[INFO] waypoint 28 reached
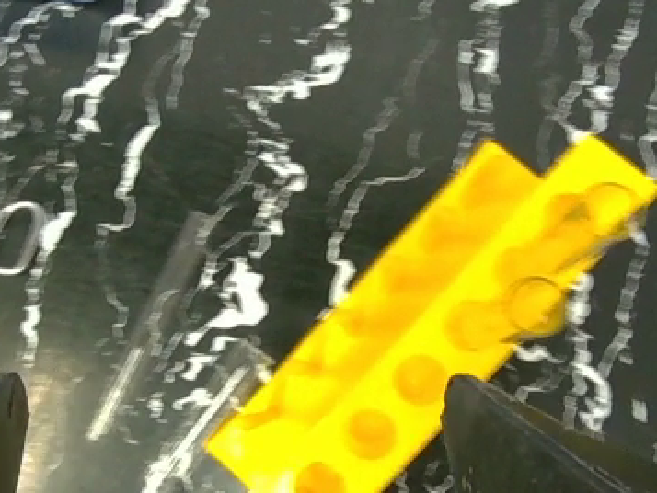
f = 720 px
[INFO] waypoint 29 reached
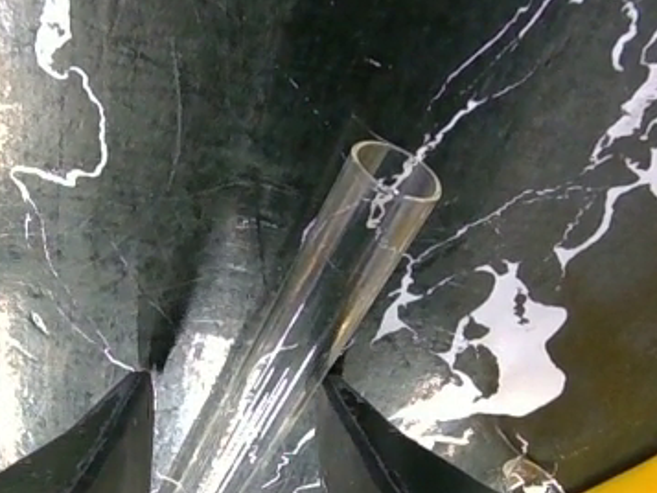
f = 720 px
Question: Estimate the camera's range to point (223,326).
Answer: From where the picture was taken, point (223,326) is about 141 millimeters away.

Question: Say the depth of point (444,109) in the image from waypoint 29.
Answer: The depth at point (444,109) in the image from waypoint 29 is 114 millimeters.

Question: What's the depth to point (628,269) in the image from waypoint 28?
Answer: The estimated depth of point (628,269) in the image from waypoint 28 from the camera is 412 millimeters.

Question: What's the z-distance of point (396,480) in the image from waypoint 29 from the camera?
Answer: The depth at point (396,480) in the image from waypoint 29 is 89 millimeters.

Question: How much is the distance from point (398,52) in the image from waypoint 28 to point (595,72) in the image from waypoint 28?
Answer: The straight-line distance between point (398,52) in the image from waypoint 28 and point (595,72) in the image from waypoint 28 is 111 millimeters.

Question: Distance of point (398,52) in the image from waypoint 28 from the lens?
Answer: The depth of point (398,52) in the image from waypoint 28 is 443 millimeters.

